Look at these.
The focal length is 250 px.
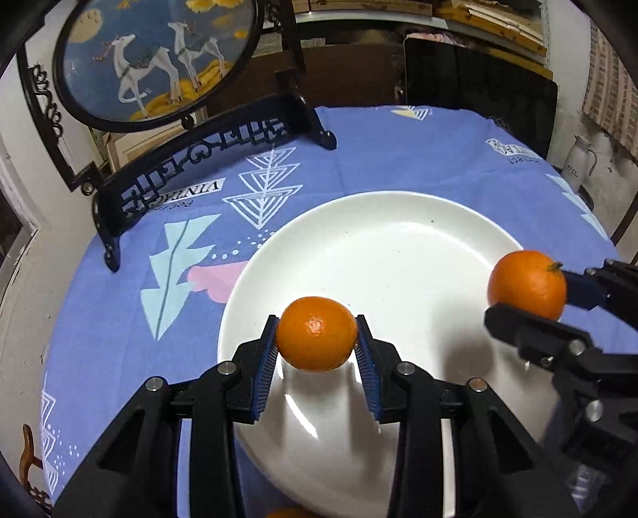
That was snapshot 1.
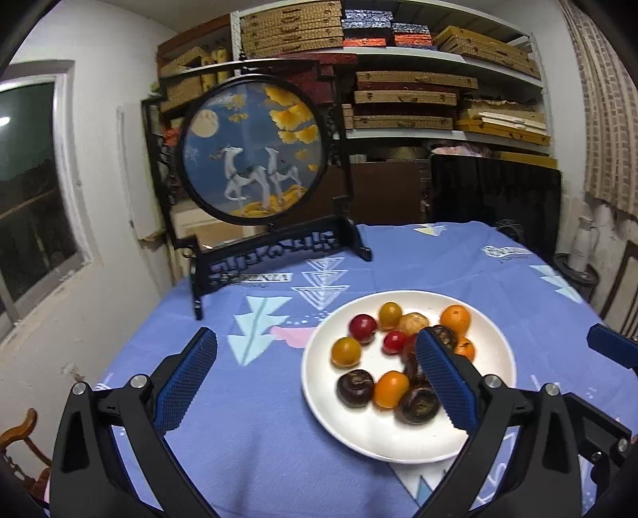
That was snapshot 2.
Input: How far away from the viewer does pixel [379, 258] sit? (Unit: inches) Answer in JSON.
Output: {"result_in": 21.2}
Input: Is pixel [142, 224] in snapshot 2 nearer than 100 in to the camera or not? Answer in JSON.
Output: {"result": true}
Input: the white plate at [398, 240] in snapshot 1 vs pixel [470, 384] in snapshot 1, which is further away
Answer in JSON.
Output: {"result": "white plate at [398, 240] in snapshot 1"}
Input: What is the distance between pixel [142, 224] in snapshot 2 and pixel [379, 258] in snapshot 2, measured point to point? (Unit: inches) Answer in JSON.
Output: {"result_in": 51.9}
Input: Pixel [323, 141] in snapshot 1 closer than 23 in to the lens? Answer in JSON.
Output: {"result": true}
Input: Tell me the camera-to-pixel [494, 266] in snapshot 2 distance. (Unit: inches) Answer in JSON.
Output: {"result_in": 16.3}
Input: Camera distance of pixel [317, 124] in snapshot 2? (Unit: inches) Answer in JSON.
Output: {"result_in": 17.6}
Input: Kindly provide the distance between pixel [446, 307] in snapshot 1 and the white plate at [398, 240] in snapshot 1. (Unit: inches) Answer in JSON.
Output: {"result_in": 2.9}
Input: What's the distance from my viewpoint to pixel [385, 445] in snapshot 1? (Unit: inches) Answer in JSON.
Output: {"result_in": 4.6}
